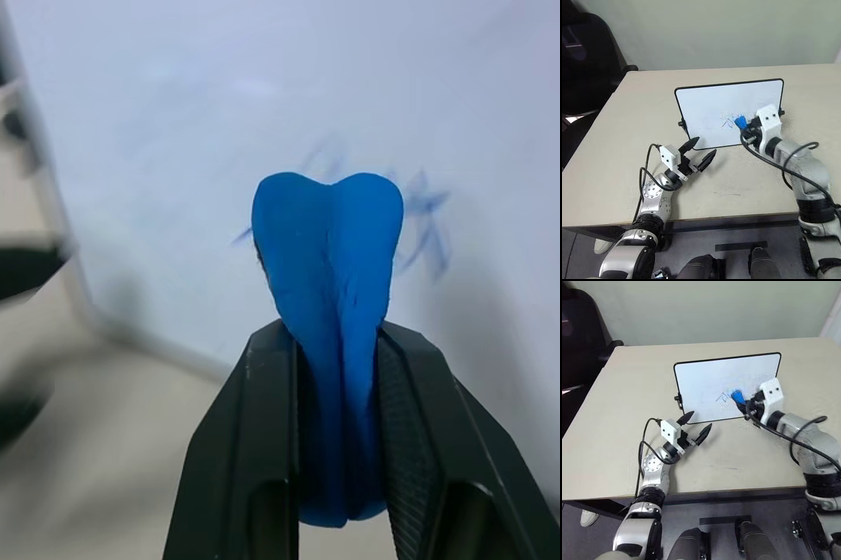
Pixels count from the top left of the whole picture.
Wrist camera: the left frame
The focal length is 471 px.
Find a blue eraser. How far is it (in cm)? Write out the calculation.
Position in the image: (328, 296)
Edges: (327, 184), (327, 525)
Apparent size = 525 - 184 = 341 px
True size ≈ 6.4 cm
Distance from the camera = focal length × true size / apparent size = 471 × 6.4 / 341 = 8.8 cm
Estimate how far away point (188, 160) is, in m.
0.17
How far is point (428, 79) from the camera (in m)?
0.12
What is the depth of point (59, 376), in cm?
24.0
